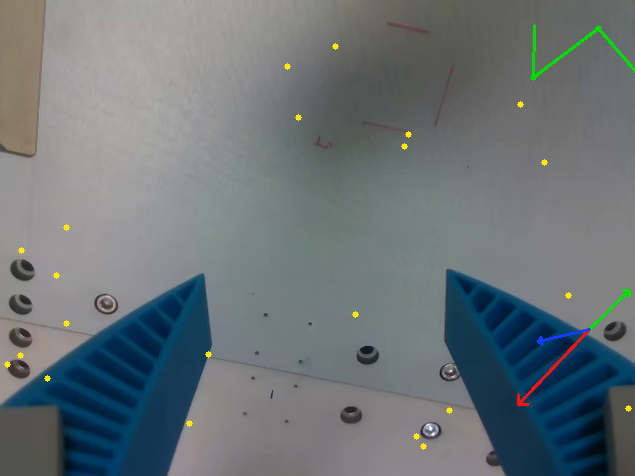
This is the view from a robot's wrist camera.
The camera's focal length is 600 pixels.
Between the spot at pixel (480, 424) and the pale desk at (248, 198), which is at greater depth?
The spot at pixel (480, 424)
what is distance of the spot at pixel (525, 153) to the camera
About 16.8in
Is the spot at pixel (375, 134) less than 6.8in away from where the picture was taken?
No
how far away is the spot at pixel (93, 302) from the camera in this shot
About 18.6in
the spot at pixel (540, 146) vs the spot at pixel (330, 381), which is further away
The spot at pixel (330, 381)
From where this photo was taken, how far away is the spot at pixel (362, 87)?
About 16.0in
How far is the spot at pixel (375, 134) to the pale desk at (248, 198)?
About 4.0in
